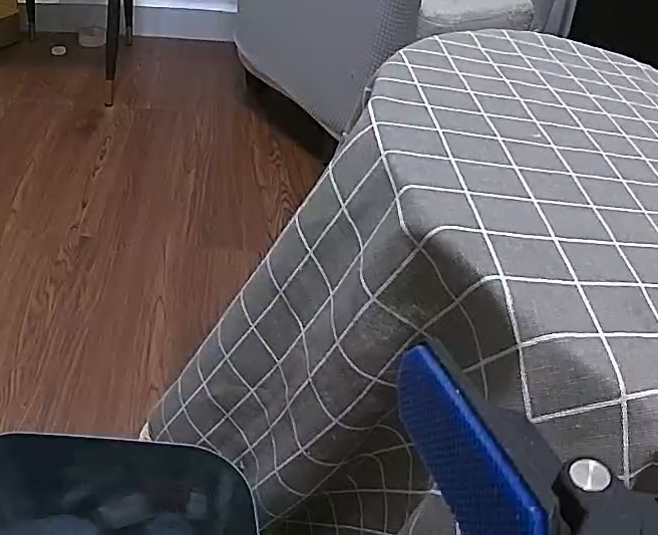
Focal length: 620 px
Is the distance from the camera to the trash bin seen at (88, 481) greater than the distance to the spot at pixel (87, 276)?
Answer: Nope
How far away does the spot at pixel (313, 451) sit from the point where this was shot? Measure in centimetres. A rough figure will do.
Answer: About 39 cm.
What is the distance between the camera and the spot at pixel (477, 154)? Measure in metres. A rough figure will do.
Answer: 0.35 m or so.
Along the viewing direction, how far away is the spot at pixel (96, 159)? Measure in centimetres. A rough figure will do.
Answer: Its depth is about 118 cm.
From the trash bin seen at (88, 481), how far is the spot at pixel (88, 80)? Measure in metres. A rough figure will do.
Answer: Just about 1.23 m.
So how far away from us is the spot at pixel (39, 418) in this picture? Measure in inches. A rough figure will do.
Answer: 29 in, roughly.
